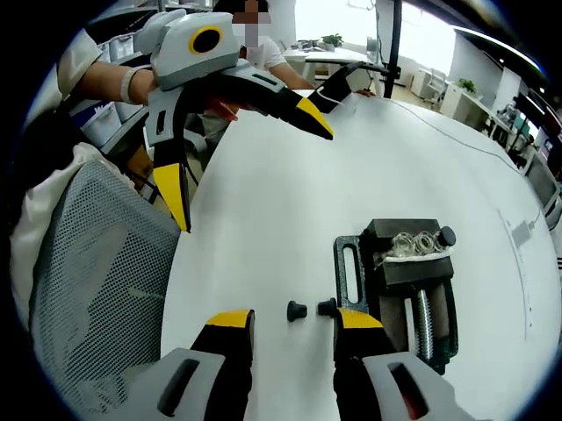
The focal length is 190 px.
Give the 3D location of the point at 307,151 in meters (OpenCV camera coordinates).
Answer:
(0.027, -0.112, 0.277)

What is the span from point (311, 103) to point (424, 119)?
47.3 cm

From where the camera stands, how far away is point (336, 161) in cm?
26.1

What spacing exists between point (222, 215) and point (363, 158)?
22.3cm

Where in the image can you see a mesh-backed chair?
(96, 289)

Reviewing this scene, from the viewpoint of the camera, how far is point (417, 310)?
0.379 feet

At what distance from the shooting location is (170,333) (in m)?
0.139

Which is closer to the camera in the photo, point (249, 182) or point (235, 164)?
point (249, 182)

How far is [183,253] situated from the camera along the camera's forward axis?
191mm

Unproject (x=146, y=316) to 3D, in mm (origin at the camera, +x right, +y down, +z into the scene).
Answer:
(-174, 113, 153)

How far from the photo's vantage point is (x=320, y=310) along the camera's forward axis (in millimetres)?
147

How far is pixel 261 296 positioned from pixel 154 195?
151.3 centimetres

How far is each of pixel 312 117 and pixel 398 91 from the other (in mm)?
4195

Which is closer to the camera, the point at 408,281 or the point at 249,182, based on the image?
the point at 408,281

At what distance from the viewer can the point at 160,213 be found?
0.637ft

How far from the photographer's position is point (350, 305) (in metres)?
0.150

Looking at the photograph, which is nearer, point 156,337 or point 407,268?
point 407,268

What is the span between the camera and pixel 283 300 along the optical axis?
0.527 feet
